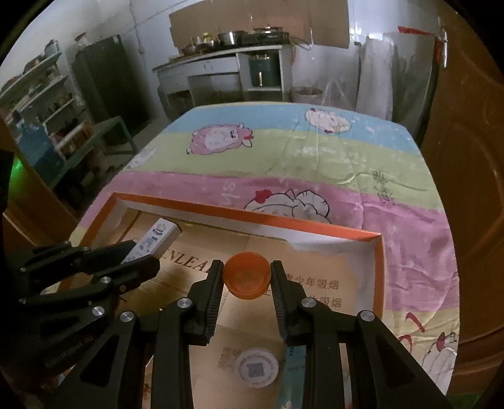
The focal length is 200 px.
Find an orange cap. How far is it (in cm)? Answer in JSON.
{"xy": [247, 277], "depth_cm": 11.6}
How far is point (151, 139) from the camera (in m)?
1.846
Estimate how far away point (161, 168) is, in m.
0.280
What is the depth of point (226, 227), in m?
0.183
